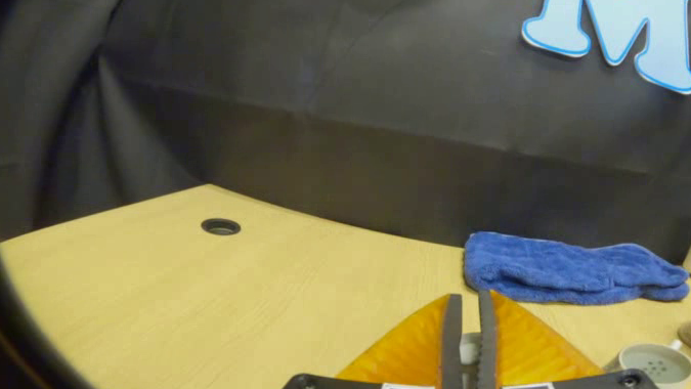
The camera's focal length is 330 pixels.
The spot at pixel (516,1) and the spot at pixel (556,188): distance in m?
It's about 0.368 m.
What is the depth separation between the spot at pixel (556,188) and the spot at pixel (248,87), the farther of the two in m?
0.078 m, approximately.
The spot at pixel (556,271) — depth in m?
0.357 m or so.
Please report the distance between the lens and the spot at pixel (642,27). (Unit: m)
Roughly 0.320 m from the viewpoint.
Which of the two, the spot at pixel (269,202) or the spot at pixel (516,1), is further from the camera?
Probably the spot at pixel (269,202).
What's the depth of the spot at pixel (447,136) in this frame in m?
It's 0.468 m away.
